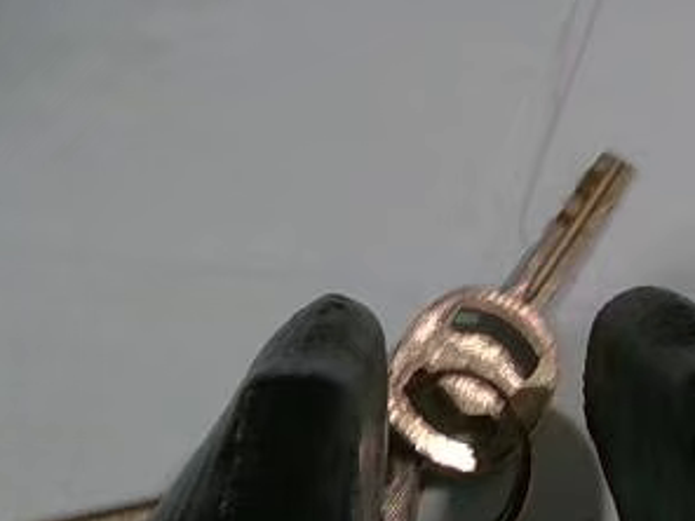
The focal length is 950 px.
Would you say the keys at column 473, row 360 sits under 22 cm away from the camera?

Yep.

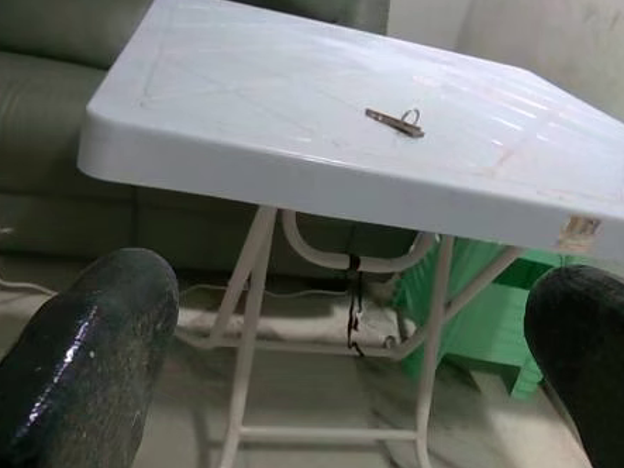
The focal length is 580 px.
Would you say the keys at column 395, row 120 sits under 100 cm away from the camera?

Yep.

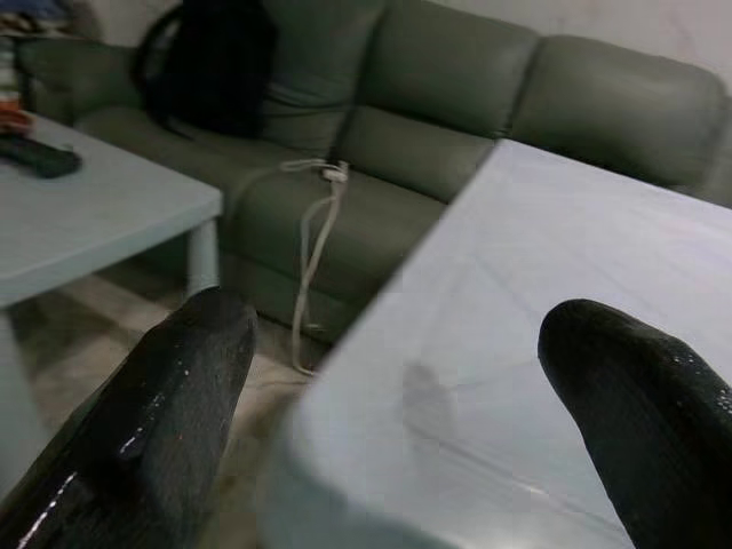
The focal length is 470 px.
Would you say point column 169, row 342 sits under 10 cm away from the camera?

Yep.

